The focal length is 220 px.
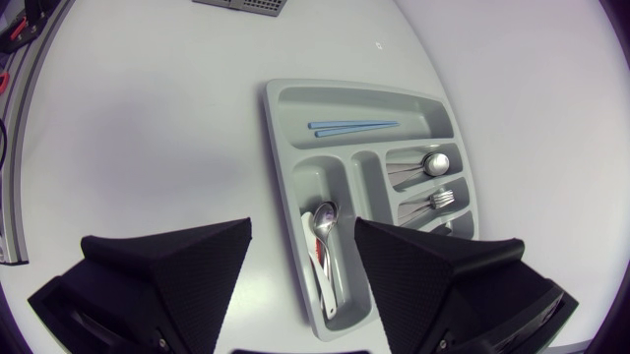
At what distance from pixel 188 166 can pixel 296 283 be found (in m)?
0.162

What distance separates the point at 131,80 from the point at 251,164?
173mm

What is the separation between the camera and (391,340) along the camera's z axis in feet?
0.224

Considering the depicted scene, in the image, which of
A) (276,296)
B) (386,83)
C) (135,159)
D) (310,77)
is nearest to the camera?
(135,159)

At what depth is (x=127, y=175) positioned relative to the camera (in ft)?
0.530

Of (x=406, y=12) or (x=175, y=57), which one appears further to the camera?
(x=406, y=12)

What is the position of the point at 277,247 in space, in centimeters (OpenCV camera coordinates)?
(-2.9, 8.3, 21.6)

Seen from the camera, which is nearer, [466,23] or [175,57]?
[175,57]

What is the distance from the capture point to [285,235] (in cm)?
22.3

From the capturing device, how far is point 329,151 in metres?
0.226

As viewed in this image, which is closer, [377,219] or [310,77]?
[377,219]

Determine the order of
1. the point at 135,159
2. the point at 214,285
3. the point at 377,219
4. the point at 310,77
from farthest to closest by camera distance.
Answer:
the point at 310,77
the point at 377,219
the point at 135,159
the point at 214,285

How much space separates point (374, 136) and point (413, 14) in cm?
57.9

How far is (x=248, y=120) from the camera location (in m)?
0.235

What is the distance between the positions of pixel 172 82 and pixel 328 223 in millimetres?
233

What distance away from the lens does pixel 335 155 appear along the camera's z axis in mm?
228

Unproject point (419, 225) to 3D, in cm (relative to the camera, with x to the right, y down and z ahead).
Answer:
(17.3, 9.1, 30.0)

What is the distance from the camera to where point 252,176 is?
222 millimetres

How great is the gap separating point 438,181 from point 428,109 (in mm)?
150

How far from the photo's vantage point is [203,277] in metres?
0.064

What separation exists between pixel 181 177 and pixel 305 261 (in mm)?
140

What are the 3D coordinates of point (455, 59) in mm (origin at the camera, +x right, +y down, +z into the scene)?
(434, -310, 491)

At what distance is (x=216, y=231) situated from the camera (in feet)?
0.249
